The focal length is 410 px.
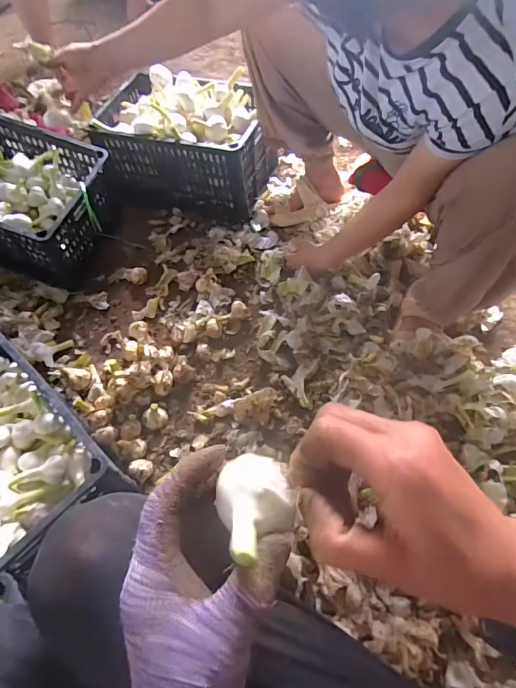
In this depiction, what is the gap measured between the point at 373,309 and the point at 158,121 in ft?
2.33

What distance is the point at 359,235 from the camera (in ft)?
2.79

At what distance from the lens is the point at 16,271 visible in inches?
41.37

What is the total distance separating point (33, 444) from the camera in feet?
2.39

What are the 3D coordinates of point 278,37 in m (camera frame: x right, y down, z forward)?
(0.041, -0.626, 0.839)

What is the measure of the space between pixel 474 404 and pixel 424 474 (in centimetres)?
67.6

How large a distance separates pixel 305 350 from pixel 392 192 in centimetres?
36.5

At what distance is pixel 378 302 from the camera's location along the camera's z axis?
0.95 metres

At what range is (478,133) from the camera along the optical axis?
53.0cm

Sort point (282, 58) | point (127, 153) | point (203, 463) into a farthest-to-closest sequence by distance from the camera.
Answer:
point (127, 153), point (282, 58), point (203, 463)

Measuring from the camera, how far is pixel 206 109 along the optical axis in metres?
1.05

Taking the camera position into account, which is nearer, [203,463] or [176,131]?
[203,463]

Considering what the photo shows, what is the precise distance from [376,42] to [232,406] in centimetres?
66.4

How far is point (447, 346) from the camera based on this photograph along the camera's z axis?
0.82m

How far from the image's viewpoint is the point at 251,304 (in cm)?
101.0

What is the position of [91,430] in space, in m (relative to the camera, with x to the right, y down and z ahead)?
(-0.334, 0.174, 0.826)

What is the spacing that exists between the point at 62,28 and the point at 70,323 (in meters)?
1.55

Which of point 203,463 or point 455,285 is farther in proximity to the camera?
point 455,285

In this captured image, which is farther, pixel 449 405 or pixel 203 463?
pixel 449 405

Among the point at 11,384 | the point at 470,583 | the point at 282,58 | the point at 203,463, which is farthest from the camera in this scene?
the point at 282,58

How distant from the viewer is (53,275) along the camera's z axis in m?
1.01

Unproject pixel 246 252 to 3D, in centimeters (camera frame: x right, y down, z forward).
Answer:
(-3.1, -23.8, 106.1)

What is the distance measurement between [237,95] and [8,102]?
0.84m
